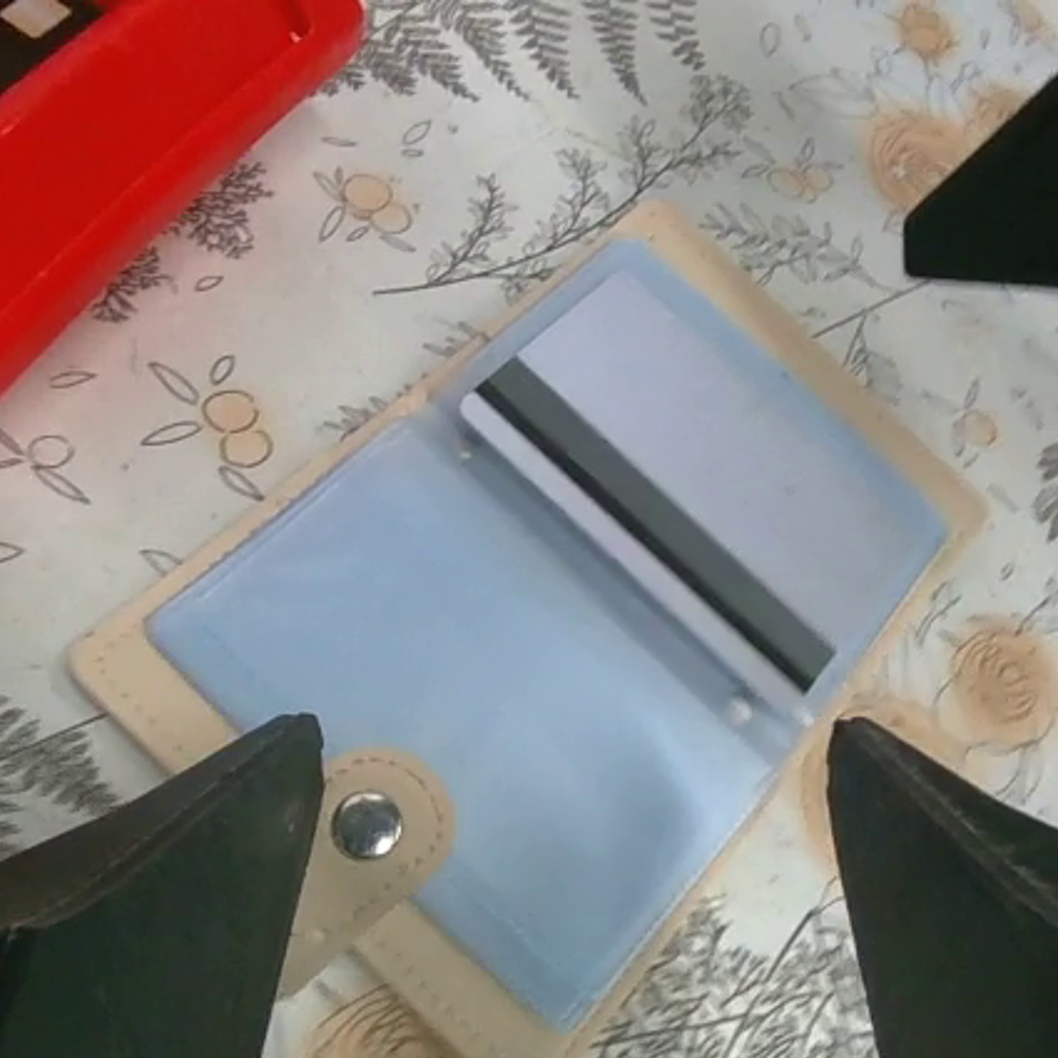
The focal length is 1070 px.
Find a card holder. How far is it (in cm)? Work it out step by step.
Pixel: (568, 591)
Endpoints: (364, 430), (754, 811)
Size in pixels = sqrt((754 - 364)**2 + (811 - 430)**2) = 545 px
Real size ~ 9.9 cm
Distance from the camera = focal length * real size / size in pixels = 1070 * 9.9 / 545 = 19.4 cm
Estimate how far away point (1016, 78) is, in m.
0.313
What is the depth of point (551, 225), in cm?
23.8
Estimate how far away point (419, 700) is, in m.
0.182
